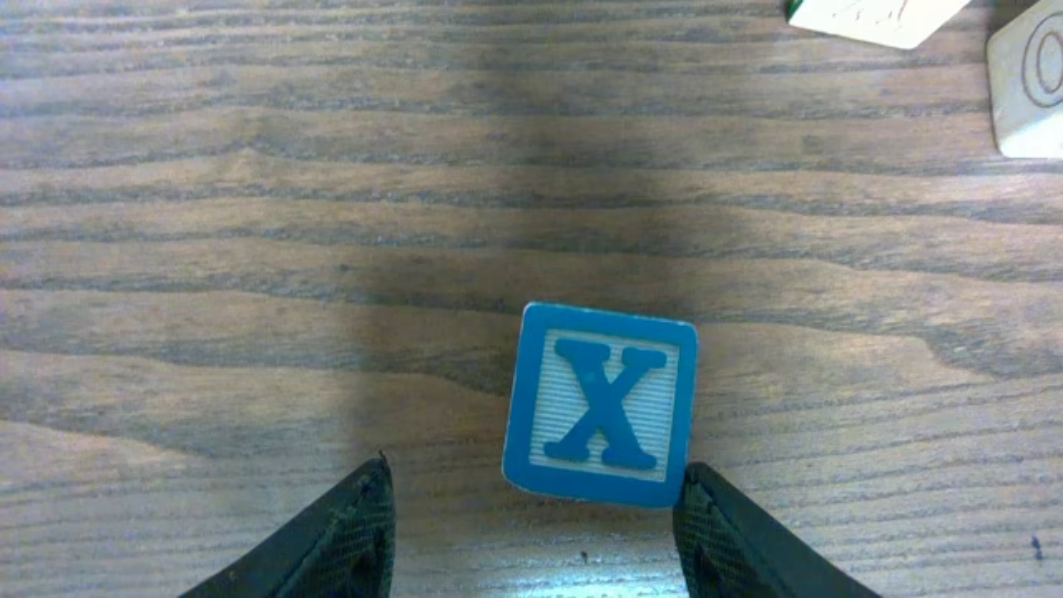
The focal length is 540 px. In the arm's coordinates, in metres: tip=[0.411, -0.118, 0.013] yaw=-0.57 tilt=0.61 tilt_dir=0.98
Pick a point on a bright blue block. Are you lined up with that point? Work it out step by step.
Bright blue block: pixel (602, 404)
Going straight down, the gripper lands at: (530, 490)
Offset right in the picture ≈ 0.011 m
Offset up in the picture ≈ 0.015 m
Picture right, in the arm's axes = (cos(yaw), sin(yaw)) = (cos(-0.57), sin(-0.57)) = (0.842, -0.540)
Picture up, in the arm's axes = (-sin(yaw), cos(yaw)) = (0.540, 0.842)
Move = offset right × picture right + offset up × picture up = 0.011 × (0.842, -0.540) + 0.015 × (0.540, 0.842) = (0.017, 0.007) m
Goal = tip + move = (0.411, -0.118) + (0.017, 0.007) = (0.428, -0.111) m
Length of the move = √(0.017² + 0.007²) = 0.018 m
Lined up (within 0.02 m)? 0.018 < 0.02, so yes
